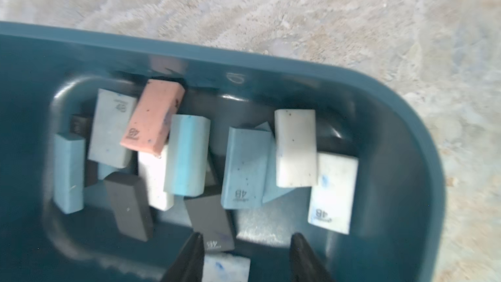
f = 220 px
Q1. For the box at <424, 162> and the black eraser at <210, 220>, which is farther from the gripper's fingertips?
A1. the box

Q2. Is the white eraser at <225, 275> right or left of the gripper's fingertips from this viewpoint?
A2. left

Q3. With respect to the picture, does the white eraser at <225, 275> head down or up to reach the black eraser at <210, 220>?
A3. up

